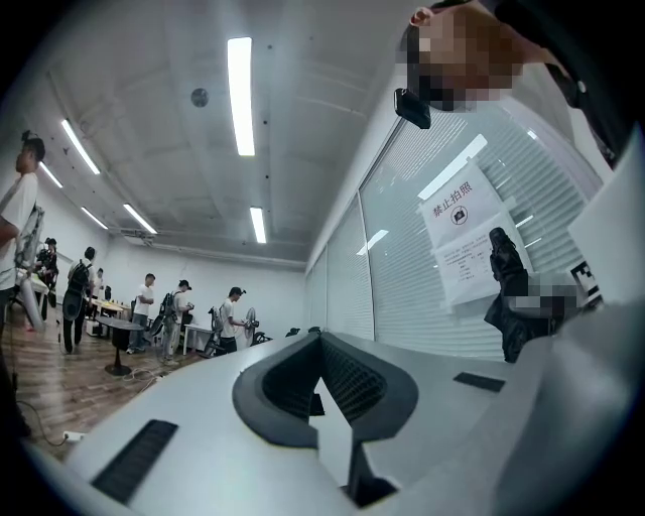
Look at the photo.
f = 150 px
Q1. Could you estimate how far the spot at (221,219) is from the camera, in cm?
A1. 371 cm.

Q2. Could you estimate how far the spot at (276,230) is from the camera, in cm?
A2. 407 cm.

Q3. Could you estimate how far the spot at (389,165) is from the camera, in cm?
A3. 89 cm.

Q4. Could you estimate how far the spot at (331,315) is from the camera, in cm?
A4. 176 cm.

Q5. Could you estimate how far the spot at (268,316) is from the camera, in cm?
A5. 382 cm.

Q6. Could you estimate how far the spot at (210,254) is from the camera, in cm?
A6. 356 cm.

